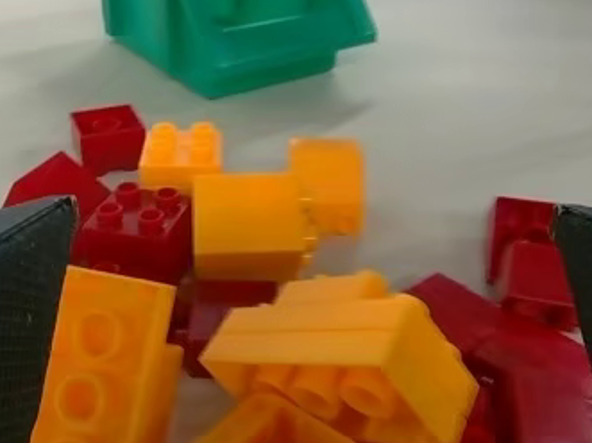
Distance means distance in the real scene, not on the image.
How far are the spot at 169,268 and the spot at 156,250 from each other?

0.7 cm.

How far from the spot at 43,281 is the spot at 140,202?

16.1 cm.

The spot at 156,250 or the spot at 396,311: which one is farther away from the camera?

The spot at 156,250.

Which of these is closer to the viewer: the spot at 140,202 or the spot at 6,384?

The spot at 6,384.

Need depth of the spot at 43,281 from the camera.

8.8 cm.

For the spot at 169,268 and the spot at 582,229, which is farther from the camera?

The spot at 169,268.

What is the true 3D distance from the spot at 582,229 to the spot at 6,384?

7.5 cm.

